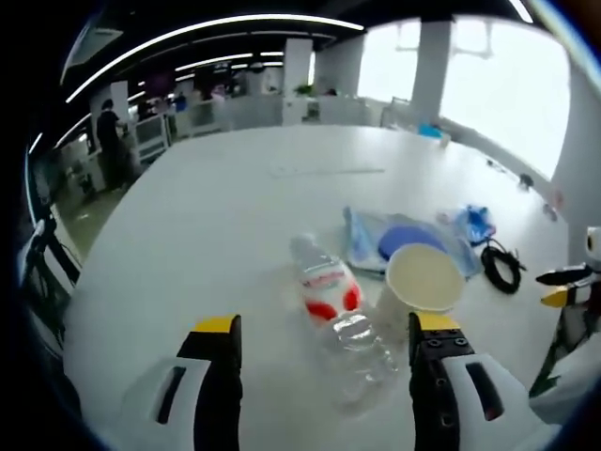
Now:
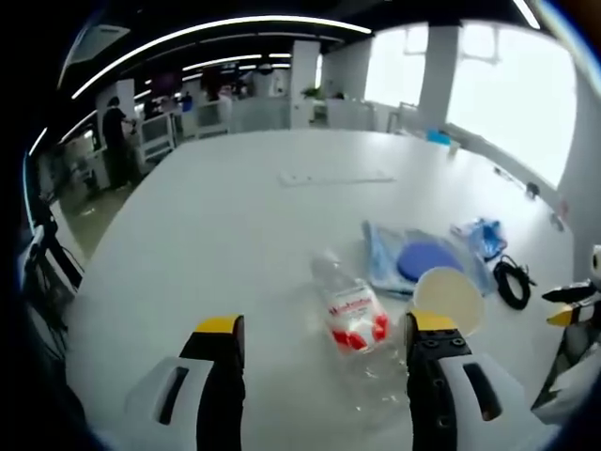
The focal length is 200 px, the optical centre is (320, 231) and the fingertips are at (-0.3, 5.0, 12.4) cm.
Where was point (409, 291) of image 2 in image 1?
[385, 270]
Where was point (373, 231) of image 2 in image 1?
[353, 216]
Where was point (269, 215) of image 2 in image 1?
[257, 205]
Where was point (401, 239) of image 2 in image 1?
[384, 224]
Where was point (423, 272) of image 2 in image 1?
[397, 249]
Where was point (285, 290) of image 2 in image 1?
[267, 271]
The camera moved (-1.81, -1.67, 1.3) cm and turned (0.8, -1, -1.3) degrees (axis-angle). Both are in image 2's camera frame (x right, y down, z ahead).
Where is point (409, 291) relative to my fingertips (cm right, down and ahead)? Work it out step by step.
Same point in image 1: (385, 270)
Lens distortion: too large to triangulate
Depth by eye ≈ 21.5 cm
Right of the camera ≈ 10.8 cm
Down from the camera ≈ 7.2 cm
From the fingertips = (right, down, depth) - fingertips = (10.8, 7.2, 21.5) - (-0.3, 5.0, 12.4) = (11.1, 2.2, 9.1) cm
Between the fingers? no
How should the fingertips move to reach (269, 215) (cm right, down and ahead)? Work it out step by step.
Same point in image 1: (257, 205)
Lens distortion: small
Corrected for the turn = (257, 205) rotated by (-0.8, 1, 1.3) degrees = (261, 207)
Parallax in x = 261 - 269 = -8 px, too small to triangulate
Depth by eye ≈ 32.6 cm
Right of the camera ≈ -8.5 cm
Down from the camera ≈ -2.6 cm
From the fingertips = (right, down, depth) - fingertips = (-8.5, -2.6, 32.6) - (-0.3, 5.0, 12.4) = (-8.2, -7.6, 20.2) cm
Between the fingers? no
